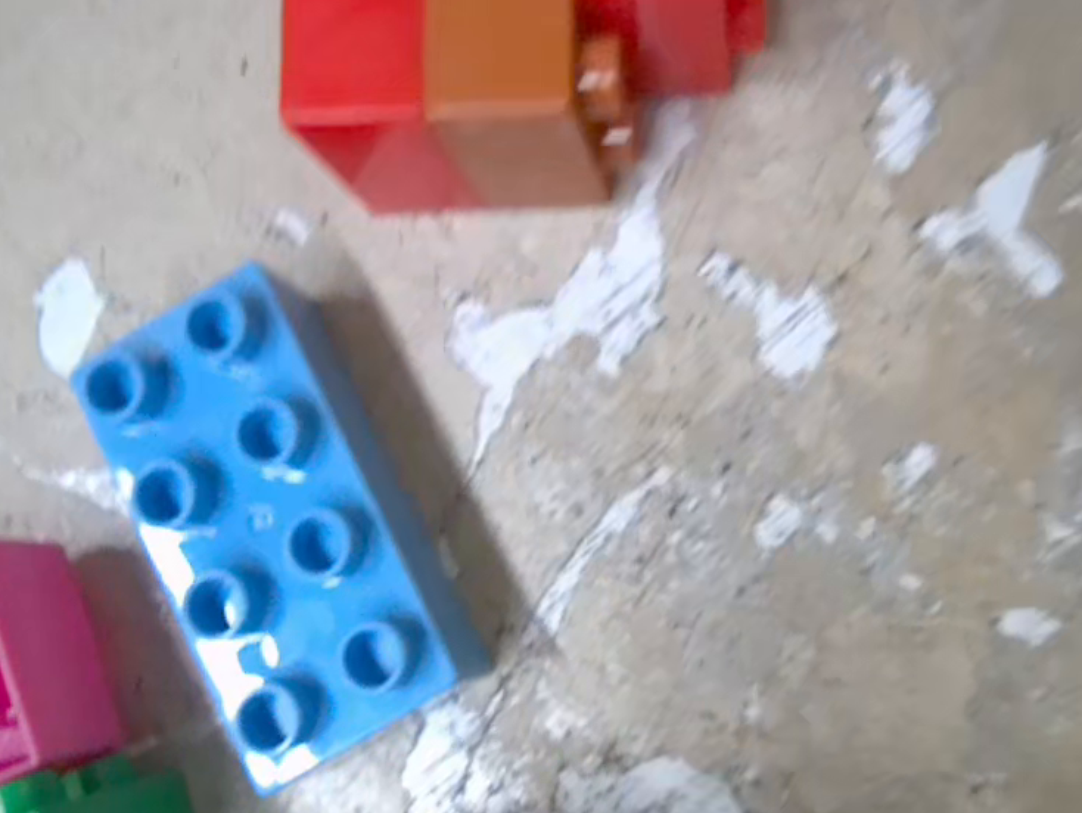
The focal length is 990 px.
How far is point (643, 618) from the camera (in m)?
0.152
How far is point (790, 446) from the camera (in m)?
0.152
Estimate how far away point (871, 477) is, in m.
0.151
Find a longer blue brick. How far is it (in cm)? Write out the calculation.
Location: (283, 533)
Edges: (174, 311), (375, 732)
Size in the image = √((375 - 174)² + (732 - 311)²) = 467 px
Physical size ≈ 6.1 cm
Depth = focal length × physical size / size in the image = 990 × 6.1 / 467 = 12.9 cm
